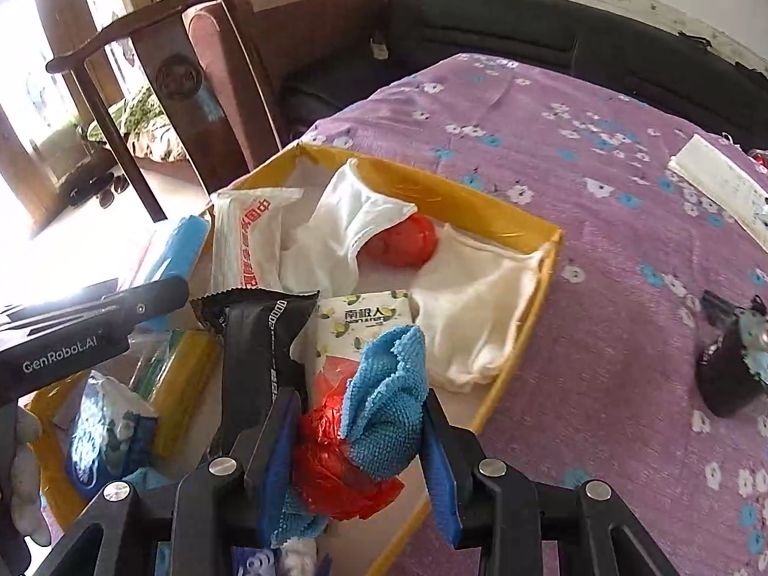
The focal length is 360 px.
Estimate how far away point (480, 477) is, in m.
0.07
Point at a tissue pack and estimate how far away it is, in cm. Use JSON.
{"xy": [366, 314], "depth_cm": 19.7}
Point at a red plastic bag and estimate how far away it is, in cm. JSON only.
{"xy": [334, 462], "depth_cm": 9.4}
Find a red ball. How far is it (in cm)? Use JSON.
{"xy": [400, 241], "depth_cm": 22.6}
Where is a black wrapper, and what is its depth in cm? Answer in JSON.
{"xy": [259, 363], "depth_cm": 17.0}
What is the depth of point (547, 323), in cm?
20.9
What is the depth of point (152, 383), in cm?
19.1
